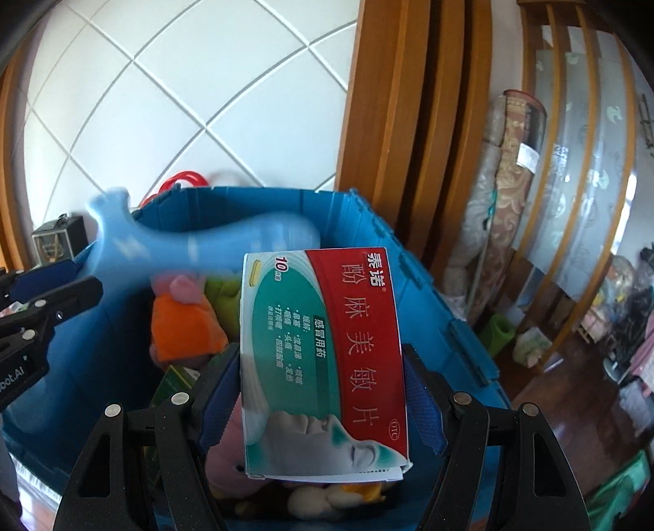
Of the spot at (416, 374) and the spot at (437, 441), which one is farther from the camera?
My answer is the spot at (416, 374).

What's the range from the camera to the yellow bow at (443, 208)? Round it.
The camera can't see the yellow bow from here.

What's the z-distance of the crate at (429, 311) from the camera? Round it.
21 centimeters from the camera.

